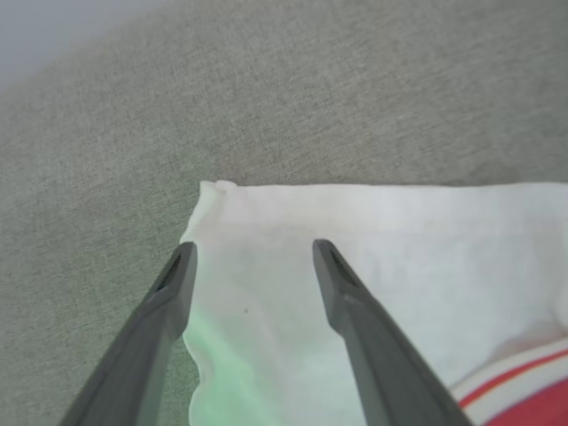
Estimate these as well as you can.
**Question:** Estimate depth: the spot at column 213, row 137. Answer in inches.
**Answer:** 5.5 in

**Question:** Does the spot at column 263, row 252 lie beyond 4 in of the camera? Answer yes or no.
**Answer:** yes

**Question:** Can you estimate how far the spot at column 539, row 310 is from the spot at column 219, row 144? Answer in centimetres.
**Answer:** 14.6 cm

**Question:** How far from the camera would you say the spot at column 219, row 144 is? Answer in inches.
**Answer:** 5.4 in

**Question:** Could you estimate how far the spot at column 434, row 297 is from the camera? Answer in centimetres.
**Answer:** 11.9 cm

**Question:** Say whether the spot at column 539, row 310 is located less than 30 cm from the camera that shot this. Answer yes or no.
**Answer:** yes

